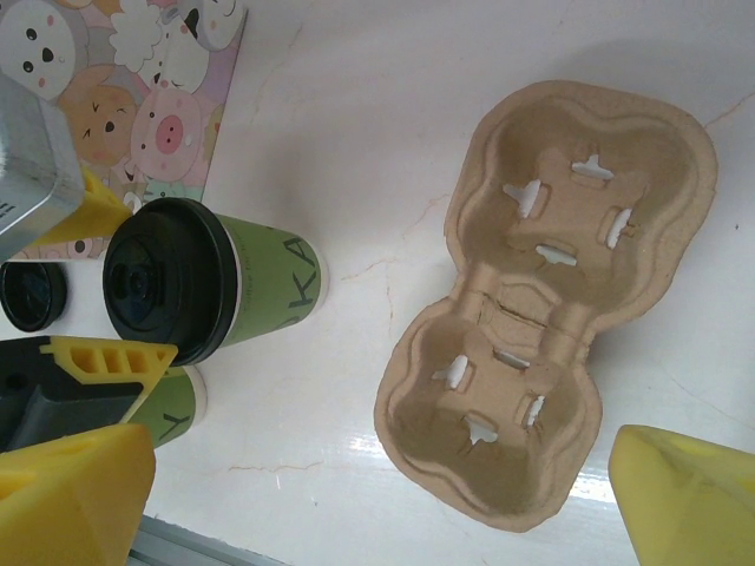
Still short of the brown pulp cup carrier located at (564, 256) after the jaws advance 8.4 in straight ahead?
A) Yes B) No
B
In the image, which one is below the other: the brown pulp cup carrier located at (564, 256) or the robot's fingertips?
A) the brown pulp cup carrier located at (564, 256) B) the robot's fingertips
B
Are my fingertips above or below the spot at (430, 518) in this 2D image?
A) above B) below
A
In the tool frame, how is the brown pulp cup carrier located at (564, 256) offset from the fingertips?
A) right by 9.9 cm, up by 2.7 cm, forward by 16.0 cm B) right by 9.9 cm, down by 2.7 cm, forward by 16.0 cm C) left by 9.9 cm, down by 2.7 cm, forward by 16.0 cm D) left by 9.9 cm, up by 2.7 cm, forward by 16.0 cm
B
